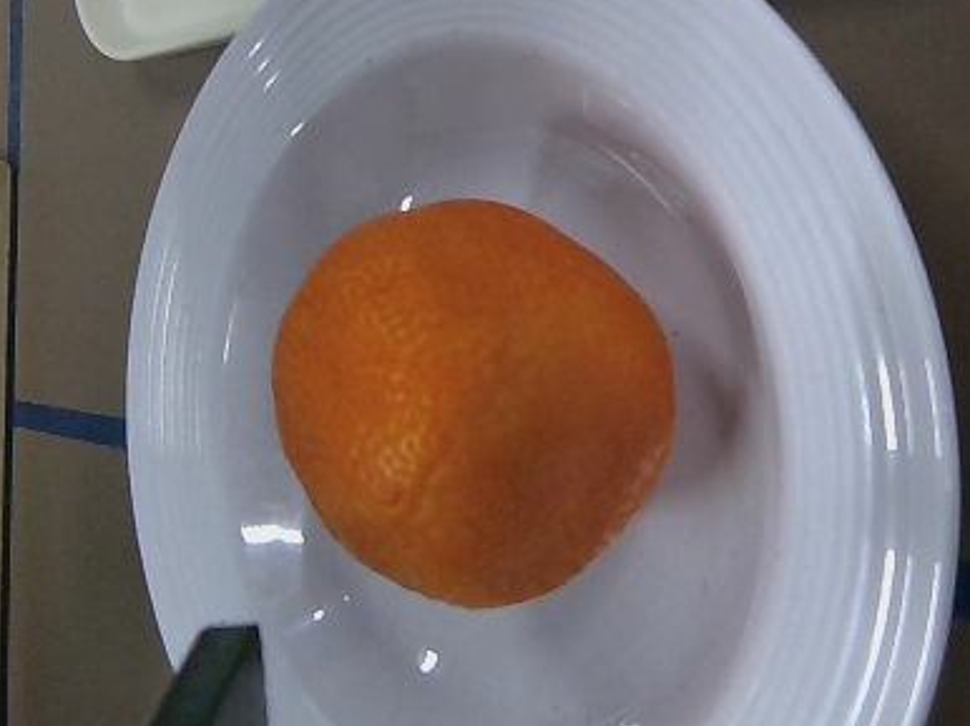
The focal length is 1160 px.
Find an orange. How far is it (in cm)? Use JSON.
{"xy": [476, 375], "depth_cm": 19.3}
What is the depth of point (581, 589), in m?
0.246
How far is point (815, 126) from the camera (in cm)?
18.5
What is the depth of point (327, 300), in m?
0.208
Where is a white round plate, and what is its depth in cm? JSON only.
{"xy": [541, 54], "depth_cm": 22.8}
